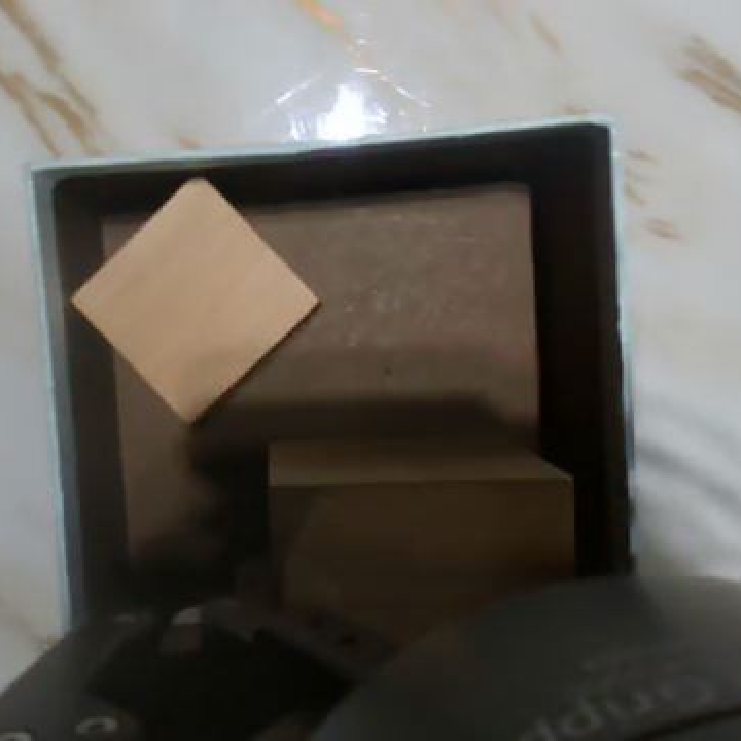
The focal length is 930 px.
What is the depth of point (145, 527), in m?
0.31
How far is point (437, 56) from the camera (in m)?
0.30
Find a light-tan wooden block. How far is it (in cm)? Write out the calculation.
Position in the image: (196, 299)
Endpoints: (129, 360), (259, 237)
Span in the image = √((259 - 129)² + (360 - 237)²) = 179 px
Actual span ≈ 4.9 cm
Depth = focal length × actual span / span in the image = 930 × 4.9 / 179 = 25.5 cm
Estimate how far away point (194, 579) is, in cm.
31.1
